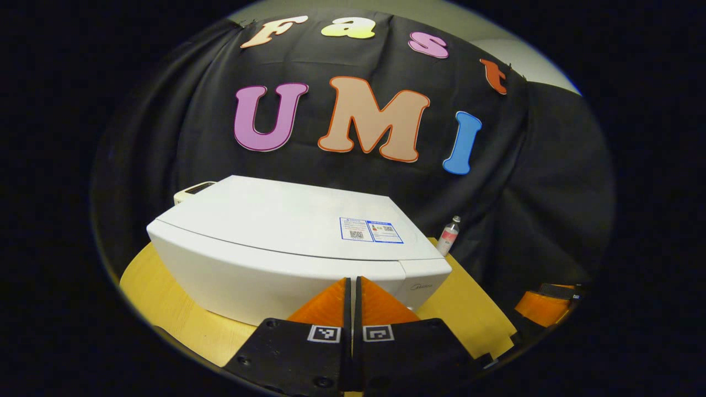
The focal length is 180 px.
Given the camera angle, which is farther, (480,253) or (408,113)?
(480,253)

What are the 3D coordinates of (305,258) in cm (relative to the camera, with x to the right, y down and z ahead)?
(-4.6, 6.2, 15.7)

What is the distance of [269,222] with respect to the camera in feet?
0.663

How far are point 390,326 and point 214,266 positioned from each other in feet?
0.562

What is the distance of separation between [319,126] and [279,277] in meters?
0.522

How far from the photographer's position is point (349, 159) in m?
0.562

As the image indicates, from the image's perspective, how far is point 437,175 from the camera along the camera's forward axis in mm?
590

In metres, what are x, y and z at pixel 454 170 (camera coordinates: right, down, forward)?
(0.388, -0.136, 0.583)

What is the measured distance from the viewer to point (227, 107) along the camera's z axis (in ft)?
1.552

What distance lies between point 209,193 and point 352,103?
0.482 meters

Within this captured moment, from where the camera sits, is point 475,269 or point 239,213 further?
point 475,269

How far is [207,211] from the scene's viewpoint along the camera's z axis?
0.181m

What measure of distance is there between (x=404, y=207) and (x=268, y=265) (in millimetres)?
558

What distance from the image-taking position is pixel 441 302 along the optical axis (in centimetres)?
35.2

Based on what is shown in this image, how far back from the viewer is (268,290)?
144 millimetres

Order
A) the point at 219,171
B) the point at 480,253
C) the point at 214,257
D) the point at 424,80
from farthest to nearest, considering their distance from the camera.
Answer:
the point at 480,253 > the point at 219,171 > the point at 424,80 > the point at 214,257

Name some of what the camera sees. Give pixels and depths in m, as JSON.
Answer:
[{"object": "blue-edged sticker", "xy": [370, 229], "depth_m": 0.237}]

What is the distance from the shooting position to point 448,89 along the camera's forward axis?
0.468 metres
